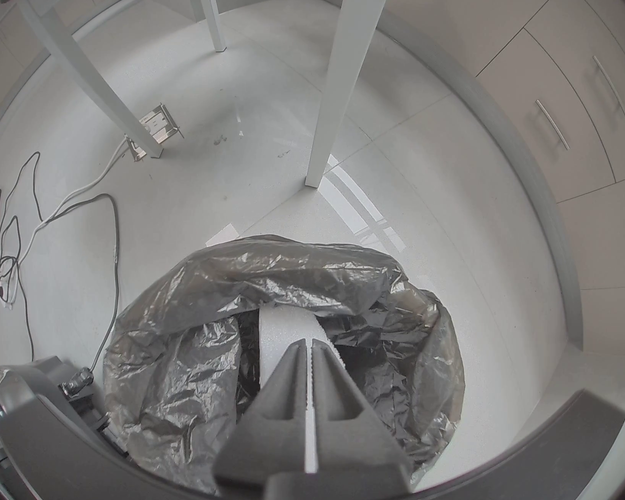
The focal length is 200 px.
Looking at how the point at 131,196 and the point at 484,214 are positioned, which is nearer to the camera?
the point at 131,196

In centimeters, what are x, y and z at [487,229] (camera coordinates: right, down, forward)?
(44.7, -4.6, 40.5)

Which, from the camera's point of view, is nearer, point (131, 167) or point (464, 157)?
point (131, 167)

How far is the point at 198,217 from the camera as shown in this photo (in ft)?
1.040

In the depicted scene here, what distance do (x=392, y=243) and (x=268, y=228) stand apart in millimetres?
230

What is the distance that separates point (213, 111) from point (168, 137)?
11.2cm

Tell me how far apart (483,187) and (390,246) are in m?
0.357

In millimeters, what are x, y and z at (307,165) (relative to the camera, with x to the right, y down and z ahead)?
(-9, -158, 353)

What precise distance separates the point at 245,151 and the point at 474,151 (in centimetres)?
60.4

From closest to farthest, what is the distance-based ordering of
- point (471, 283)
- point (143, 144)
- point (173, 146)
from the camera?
point (143, 144), point (173, 146), point (471, 283)

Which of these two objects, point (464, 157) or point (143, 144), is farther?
point (464, 157)

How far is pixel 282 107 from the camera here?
359 mm

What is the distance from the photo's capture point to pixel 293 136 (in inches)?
13.99

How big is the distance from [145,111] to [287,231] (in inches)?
18.37

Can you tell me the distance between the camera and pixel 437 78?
1.473 ft

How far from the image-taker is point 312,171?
302mm

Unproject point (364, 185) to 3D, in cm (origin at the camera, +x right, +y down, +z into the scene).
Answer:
(10.1, -12.4, 36.6)

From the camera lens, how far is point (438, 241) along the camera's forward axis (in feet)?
1.241

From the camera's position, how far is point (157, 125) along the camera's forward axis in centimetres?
31.5

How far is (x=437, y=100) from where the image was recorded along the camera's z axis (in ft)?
1.415

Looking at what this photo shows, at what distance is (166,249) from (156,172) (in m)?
0.163

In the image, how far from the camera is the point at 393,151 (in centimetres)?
38.5

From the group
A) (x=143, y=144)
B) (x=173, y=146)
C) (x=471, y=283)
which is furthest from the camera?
(x=471, y=283)
